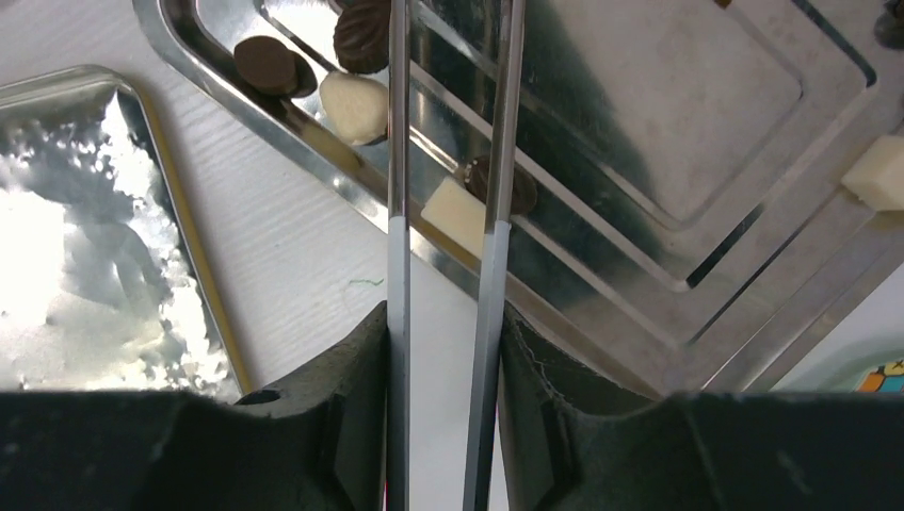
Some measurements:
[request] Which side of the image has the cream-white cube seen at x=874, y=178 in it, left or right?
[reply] Right
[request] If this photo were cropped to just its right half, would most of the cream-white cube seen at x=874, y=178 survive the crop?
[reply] Yes
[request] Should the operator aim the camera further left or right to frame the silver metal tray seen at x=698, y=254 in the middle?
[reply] Right
